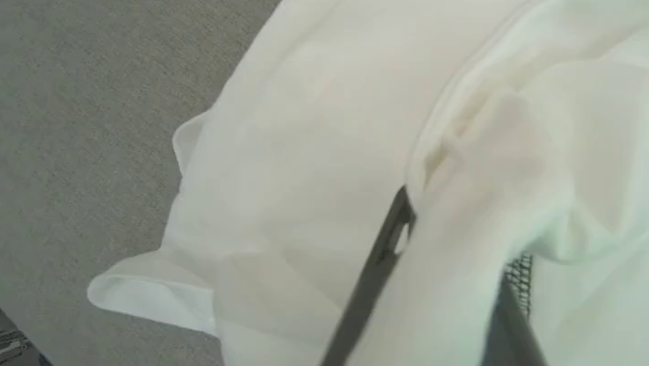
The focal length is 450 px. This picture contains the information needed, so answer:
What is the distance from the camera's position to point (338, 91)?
185 millimetres

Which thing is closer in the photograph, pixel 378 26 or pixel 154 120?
pixel 378 26

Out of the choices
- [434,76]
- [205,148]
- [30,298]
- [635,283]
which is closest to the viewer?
[635,283]

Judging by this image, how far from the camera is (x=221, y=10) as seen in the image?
21.4 cm

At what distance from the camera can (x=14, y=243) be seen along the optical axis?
250 mm

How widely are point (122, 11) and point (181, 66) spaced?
0.045 m

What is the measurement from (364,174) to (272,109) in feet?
0.159

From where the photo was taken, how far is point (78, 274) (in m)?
0.236

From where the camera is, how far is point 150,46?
0.225 meters

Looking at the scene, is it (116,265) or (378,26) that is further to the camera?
(116,265)

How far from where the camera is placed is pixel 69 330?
240 millimetres

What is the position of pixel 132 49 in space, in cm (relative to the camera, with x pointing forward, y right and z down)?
(22.8, -8.9, -6.3)

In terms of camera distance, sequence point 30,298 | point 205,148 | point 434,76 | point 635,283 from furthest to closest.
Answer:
point 30,298, point 205,148, point 434,76, point 635,283

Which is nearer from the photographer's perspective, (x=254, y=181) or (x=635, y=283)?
(x=635, y=283)

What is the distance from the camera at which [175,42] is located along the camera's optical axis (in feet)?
0.722

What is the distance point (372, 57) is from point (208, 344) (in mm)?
145

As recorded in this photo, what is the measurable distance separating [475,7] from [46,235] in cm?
22.6

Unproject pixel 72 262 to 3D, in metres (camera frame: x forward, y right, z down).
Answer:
(0.237, -0.116, 0.037)

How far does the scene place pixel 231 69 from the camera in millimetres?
208

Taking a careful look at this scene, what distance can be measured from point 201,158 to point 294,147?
43 mm

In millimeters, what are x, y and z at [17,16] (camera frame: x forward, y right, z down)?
(256, -157, -87)

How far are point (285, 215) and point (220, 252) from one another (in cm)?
3.3

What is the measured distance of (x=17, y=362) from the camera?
0.266m
